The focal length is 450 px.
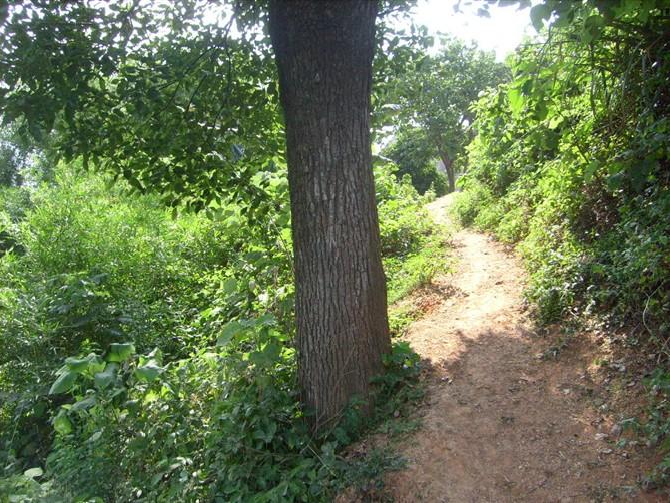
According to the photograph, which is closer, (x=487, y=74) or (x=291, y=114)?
(x=291, y=114)

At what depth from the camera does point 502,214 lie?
7.84 metres

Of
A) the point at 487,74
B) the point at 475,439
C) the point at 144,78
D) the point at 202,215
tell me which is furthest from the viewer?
the point at 487,74

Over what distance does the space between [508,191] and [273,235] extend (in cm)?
503

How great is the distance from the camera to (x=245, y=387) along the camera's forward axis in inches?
140

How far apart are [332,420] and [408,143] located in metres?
23.6

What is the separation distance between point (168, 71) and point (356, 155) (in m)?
1.89

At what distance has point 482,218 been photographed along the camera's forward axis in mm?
8347

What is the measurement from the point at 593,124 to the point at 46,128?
508 cm

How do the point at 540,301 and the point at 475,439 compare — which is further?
the point at 540,301

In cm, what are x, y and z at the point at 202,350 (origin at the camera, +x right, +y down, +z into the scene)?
(-141, 106, 480)

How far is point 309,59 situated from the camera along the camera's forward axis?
298 cm

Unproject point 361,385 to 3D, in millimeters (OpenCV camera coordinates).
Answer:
(195, 1000, 3362)

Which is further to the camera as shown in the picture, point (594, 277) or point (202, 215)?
point (202, 215)

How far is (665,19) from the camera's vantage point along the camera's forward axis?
382cm

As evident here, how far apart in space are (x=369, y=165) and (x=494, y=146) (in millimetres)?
4554

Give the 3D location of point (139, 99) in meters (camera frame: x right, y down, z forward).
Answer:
(-1.55, -1.20, 3.56)

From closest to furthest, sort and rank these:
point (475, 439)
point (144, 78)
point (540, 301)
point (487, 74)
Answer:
point (475, 439), point (144, 78), point (540, 301), point (487, 74)

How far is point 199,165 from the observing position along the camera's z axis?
4116 millimetres

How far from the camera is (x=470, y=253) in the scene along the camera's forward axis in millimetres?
7112

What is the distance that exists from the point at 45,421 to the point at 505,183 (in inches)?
323

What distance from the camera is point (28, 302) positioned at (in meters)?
5.36

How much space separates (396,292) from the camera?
592 centimetres
